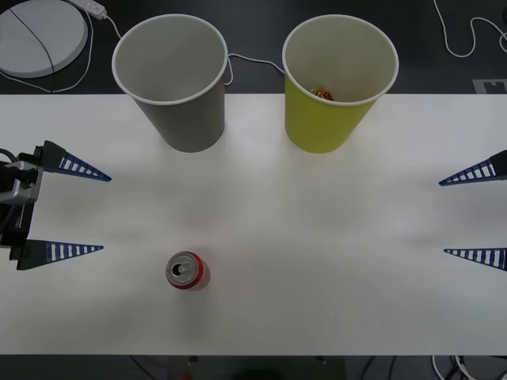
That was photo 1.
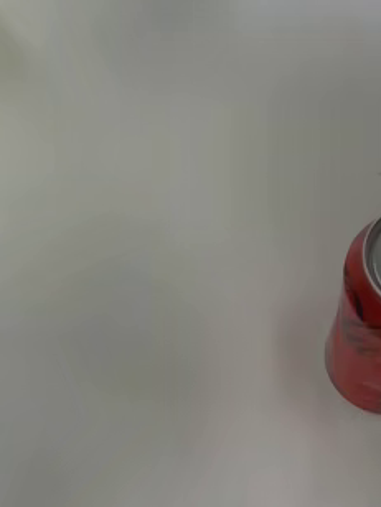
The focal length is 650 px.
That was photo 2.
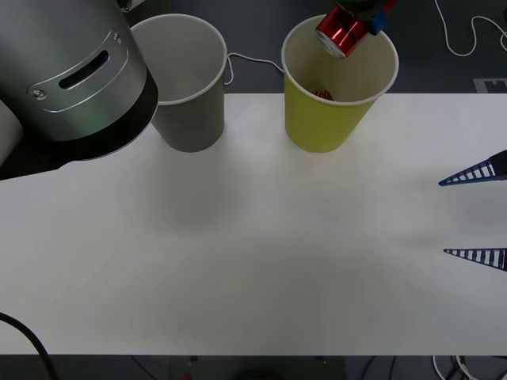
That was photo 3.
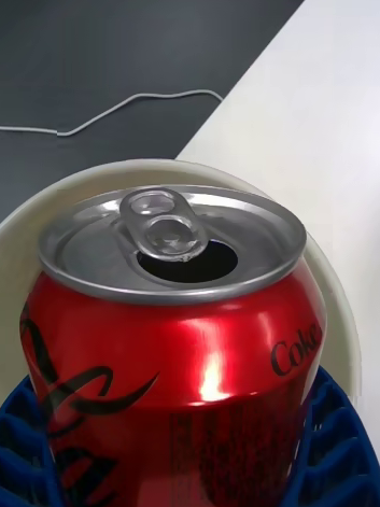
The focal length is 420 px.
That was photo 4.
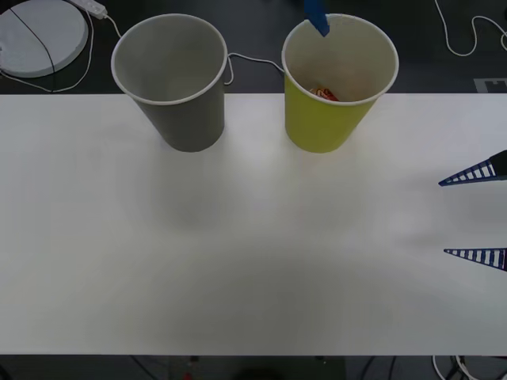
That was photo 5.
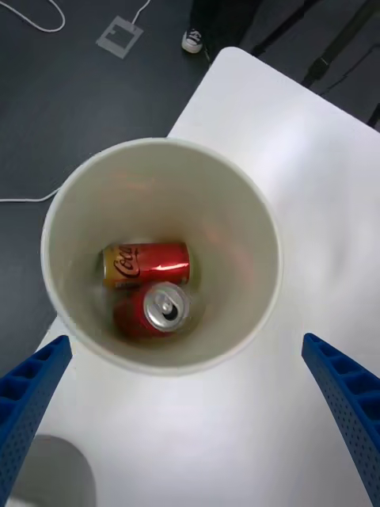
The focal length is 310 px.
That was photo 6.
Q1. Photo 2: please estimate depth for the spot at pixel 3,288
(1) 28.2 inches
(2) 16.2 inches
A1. 2

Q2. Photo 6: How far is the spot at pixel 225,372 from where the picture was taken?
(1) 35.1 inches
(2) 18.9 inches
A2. 2

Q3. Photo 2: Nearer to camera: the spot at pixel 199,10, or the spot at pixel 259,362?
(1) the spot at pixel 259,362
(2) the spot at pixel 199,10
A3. 1

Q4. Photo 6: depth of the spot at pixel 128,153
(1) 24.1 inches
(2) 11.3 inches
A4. 2

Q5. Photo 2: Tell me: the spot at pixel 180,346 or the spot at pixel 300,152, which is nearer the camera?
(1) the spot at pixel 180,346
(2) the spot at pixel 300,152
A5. 1

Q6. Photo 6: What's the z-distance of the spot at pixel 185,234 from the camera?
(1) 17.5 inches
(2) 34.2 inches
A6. 1

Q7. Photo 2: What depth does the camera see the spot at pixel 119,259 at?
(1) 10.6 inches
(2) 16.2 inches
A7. 2

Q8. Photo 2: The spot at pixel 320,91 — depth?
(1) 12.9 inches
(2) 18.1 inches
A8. 2

